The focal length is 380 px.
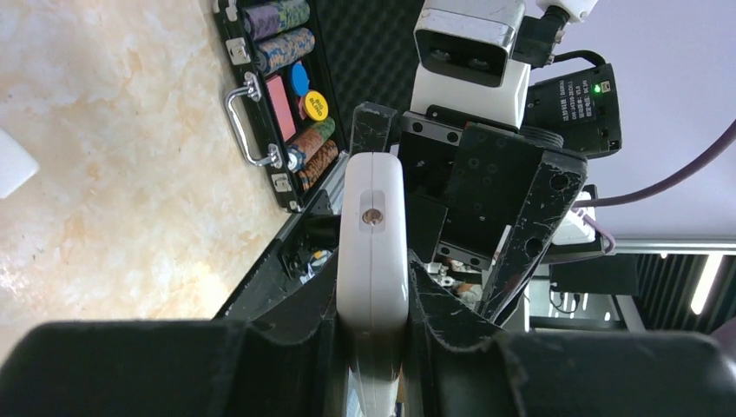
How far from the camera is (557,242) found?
48.4cm

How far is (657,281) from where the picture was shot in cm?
353.4

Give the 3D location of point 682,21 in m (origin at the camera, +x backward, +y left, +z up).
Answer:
(-0.625, -0.520, 0.315)

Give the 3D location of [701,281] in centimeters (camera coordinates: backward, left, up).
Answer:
(-297.8, -263.2, -58.1)

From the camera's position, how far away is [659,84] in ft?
2.240

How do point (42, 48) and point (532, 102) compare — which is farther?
point (42, 48)

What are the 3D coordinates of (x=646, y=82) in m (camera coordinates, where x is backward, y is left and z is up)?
(-0.685, -0.503, 0.232)

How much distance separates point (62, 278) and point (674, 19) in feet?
2.958

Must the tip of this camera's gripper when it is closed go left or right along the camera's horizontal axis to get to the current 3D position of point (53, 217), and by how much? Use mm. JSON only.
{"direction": "left", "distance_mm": 240}

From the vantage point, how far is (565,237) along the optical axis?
1.524 ft

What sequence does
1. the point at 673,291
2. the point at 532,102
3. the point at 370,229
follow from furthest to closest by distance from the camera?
the point at 673,291 → the point at 532,102 → the point at 370,229

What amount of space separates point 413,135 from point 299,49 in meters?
0.418

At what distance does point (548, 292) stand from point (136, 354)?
1.201 metres

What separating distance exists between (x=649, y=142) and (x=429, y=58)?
30.27 inches

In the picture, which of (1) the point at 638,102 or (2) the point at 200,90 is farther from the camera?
(1) the point at 638,102

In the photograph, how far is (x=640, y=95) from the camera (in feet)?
2.292

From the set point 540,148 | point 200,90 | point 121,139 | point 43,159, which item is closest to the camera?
point 540,148

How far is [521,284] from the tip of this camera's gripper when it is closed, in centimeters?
8.6

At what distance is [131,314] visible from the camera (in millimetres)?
338

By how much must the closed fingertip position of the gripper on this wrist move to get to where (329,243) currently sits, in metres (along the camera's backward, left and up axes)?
(-0.486, 0.075, -0.040)

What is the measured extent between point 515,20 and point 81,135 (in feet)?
1.076

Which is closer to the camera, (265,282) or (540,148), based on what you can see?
(540,148)

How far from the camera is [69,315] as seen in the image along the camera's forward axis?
28.7cm

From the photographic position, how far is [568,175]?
16.6cm

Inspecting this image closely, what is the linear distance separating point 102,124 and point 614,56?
78.5 cm

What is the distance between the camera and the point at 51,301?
0.905 ft

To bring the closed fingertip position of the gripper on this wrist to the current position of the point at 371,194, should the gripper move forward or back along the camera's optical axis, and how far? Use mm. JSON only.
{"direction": "back", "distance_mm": 50}
